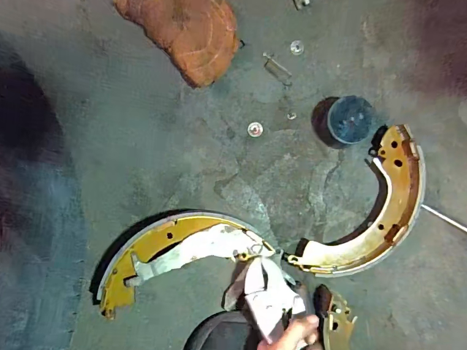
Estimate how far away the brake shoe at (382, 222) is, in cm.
46.9
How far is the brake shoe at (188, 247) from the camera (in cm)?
45.5
